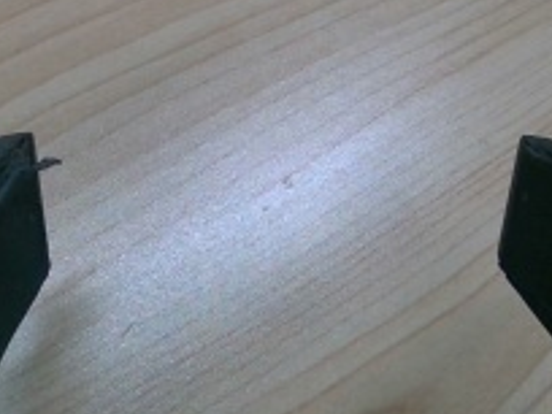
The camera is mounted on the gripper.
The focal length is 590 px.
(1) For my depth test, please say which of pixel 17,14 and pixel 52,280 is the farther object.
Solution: pixel 17,14
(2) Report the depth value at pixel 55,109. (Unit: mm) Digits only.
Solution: 137
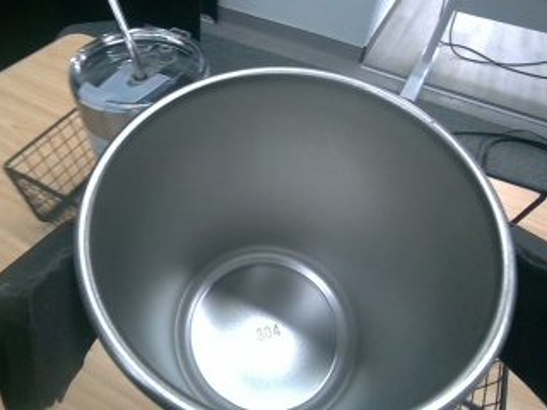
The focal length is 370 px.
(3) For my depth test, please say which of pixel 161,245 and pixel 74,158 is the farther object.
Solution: pixel 74,158
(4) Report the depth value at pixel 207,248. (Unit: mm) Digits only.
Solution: 107
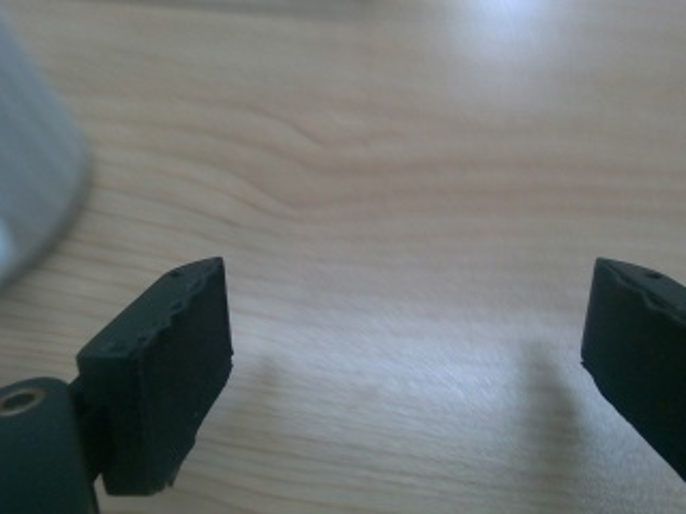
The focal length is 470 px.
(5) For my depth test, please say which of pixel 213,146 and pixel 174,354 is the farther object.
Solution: pixel 213,146
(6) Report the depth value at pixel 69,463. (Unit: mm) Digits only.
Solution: 49
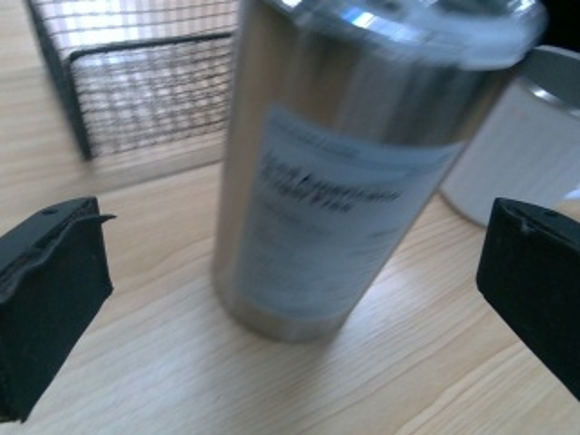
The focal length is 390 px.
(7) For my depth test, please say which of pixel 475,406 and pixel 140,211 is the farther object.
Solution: pixel 140,211
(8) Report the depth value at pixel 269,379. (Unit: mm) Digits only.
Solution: 197
